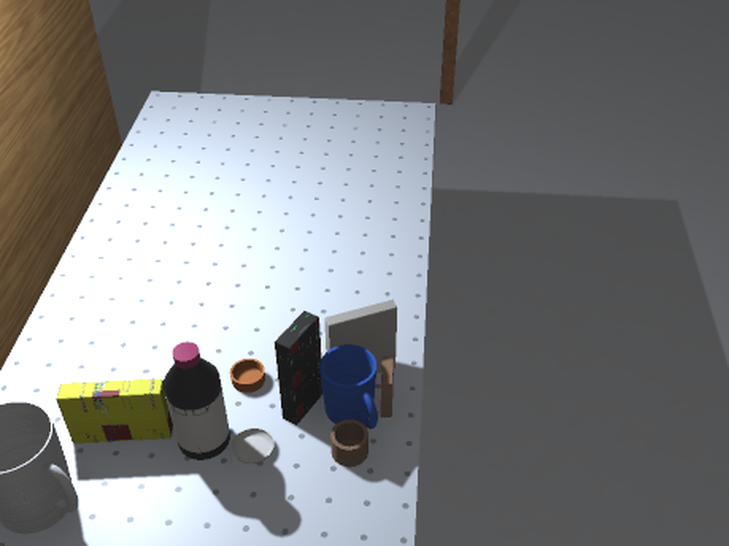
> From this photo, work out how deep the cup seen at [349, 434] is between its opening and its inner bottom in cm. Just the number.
3.2
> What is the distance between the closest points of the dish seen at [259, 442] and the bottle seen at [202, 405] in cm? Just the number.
0.7
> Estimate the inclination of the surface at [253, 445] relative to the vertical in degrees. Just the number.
89
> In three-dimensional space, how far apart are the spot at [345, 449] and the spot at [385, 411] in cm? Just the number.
9.3
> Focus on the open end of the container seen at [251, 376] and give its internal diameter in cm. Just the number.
4.0
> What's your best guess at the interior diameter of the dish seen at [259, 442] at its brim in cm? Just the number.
5.0
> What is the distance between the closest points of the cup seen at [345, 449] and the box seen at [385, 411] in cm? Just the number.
4.3
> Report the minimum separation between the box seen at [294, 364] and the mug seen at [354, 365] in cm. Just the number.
0.6
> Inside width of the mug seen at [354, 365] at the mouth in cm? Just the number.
6.3
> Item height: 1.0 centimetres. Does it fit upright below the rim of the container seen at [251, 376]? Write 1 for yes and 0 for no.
1
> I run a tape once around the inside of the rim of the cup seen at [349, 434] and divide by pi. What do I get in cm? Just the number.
3.6
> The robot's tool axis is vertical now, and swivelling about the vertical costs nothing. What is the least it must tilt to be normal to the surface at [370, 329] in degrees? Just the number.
90
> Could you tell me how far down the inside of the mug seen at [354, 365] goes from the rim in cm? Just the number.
7.9
